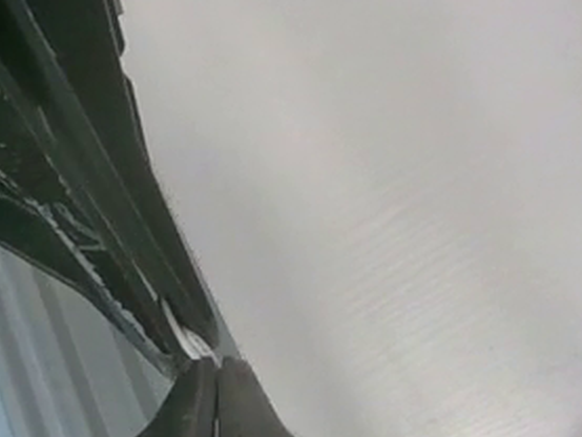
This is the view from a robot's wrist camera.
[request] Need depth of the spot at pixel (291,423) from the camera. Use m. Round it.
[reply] Approximately 0.38 meters.
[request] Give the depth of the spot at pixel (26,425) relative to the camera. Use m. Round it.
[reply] Approximately 0.41 meters.
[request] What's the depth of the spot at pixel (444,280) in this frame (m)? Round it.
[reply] Approximately 0.39 meters.
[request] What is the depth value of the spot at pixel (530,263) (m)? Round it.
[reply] Approximately 0.38 meters.
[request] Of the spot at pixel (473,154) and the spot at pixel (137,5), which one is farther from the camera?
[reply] The spot at pixel (137,5).
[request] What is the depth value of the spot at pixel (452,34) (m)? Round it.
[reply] Approximately 0.44 meters.
